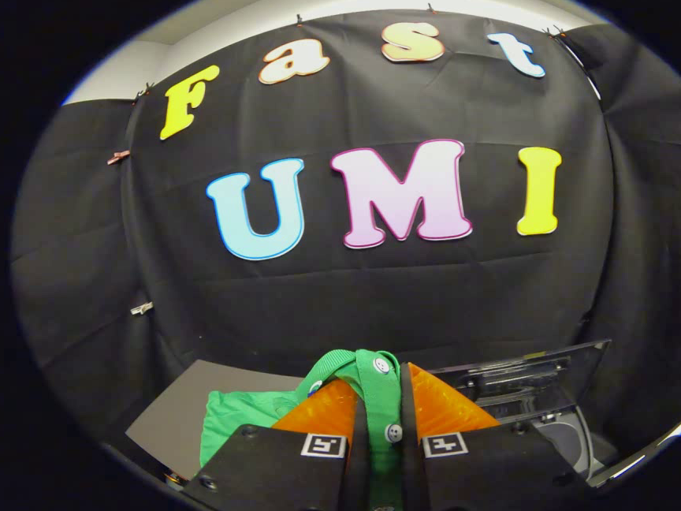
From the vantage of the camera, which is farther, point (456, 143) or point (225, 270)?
point (225, 270)

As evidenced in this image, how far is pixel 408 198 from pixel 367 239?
0.569 feet

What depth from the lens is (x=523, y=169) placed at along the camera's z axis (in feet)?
1.851

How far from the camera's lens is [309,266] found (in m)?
0.774

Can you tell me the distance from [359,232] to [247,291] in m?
0.446

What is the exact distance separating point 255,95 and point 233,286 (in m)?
0.733

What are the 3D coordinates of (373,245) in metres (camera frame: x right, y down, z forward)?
(0.091, -0.032, 0.724)

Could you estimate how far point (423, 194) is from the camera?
0.652 meters

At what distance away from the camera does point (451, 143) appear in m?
0.592

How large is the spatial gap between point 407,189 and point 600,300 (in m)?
0.876

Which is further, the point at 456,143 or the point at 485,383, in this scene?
the point at 456,143

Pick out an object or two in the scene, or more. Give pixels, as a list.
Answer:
- washing machine [571, 438]
- green garment [377, 397]
- green cloth [236, 423]

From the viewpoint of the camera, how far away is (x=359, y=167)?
0.664 m

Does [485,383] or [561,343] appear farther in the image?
[561,343]

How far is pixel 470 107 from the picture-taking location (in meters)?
0.544

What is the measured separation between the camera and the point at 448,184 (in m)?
0.629

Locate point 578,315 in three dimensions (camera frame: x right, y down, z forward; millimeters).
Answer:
(881, 255, 634)

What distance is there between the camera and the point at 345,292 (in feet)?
2.558
